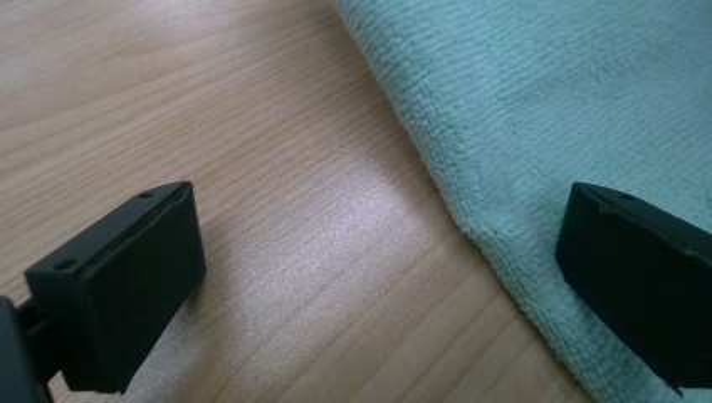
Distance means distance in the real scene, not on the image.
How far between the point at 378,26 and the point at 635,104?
3.09 inches

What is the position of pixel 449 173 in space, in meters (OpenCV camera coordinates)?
(0.023, -0.007, 0.088)

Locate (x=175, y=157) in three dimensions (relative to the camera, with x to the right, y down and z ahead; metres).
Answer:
(-0.053, -0.013, 0.107)

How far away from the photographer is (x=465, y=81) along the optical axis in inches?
3.46

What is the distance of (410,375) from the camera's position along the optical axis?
0.09 m

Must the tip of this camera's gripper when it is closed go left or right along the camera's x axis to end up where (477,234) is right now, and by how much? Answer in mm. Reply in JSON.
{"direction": "right", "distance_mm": 19}

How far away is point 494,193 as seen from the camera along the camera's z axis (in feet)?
0.28

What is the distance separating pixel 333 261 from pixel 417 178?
3.4 cm

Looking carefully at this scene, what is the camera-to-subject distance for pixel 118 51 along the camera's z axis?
0.400ft

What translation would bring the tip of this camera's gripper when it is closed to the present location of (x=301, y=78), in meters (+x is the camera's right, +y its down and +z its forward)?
(-0.028, -0.047, 0.007)

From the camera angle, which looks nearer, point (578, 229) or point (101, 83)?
point (578, 229)

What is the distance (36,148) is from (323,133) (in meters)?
0.09

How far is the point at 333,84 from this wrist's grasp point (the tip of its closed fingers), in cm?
4.8

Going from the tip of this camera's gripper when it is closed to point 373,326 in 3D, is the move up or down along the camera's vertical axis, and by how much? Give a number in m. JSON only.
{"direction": "down", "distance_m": 0.024}

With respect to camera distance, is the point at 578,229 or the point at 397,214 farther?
the point at 397,214

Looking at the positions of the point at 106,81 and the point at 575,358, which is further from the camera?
the point at 106,81

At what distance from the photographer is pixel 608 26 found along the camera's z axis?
11.1 centimetres

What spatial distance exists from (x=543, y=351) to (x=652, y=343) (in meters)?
0.03

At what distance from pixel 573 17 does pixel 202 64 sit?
0.387ft

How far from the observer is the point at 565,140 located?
97mm

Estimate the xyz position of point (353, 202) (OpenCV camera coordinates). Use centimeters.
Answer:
(0.0, 0.0, 10.2)

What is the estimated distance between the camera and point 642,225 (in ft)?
0.21

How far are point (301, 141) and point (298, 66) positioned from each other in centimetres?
3.0

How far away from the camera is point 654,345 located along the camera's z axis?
0.06m

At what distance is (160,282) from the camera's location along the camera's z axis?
0.228 feet
